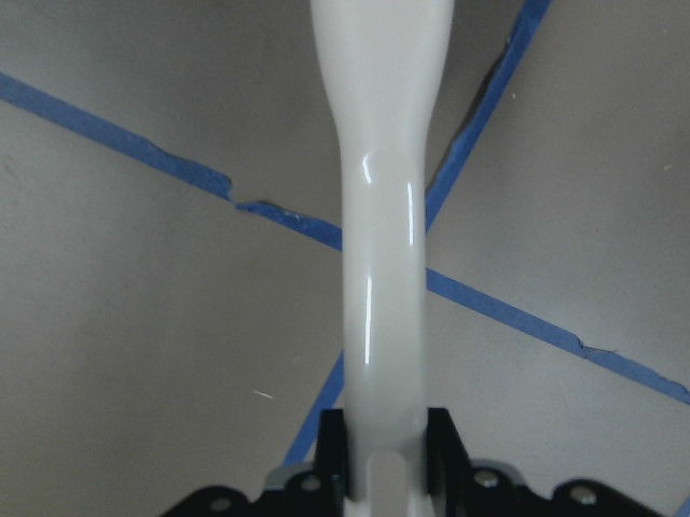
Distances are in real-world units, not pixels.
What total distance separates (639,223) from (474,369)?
0.107 metres

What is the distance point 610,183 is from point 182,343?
21.5cm

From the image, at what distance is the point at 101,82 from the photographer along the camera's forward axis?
0.652 feet

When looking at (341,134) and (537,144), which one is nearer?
(341,134)

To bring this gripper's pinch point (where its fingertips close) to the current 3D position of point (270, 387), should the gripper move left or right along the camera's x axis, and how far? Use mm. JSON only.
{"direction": "left", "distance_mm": 52}

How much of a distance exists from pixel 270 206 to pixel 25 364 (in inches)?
5.55

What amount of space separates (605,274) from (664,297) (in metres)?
0.037

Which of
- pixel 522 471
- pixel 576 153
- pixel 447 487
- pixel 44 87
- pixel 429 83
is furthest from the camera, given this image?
pixel 522 471

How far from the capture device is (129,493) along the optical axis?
0.266 metres

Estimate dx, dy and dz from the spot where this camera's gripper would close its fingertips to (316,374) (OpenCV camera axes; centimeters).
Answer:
(-2.8, 0.0, 9.2)

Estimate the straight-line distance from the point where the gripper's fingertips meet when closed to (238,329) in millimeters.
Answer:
106

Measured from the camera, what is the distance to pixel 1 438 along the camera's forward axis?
0.248 meters

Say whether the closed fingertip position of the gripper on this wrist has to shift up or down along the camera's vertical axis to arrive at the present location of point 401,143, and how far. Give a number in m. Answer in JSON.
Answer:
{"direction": "up", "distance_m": 0.093}

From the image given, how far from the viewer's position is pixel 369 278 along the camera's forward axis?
0.482 feet

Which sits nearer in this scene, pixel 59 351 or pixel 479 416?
pixel 59 351

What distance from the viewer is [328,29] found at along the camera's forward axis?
0.485 ft

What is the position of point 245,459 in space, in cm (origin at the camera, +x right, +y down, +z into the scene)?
(-5.6, 10.9, 26.5)

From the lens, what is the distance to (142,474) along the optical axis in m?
0.262

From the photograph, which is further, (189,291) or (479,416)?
(479,416)

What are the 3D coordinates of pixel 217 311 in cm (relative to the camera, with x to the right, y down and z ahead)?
(-6.3, 2.7, 23.6)

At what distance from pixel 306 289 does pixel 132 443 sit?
0.406 feet

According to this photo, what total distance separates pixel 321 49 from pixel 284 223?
90 mm

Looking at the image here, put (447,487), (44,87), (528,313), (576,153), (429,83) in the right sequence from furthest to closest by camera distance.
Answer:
(528,313)
(576,153)
(44,87)
(429,83)
(447,487)

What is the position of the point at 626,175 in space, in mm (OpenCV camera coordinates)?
(127, -37, 229)

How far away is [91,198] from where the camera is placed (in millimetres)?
213

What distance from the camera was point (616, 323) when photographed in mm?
256

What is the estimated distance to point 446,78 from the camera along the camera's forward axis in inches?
8.06
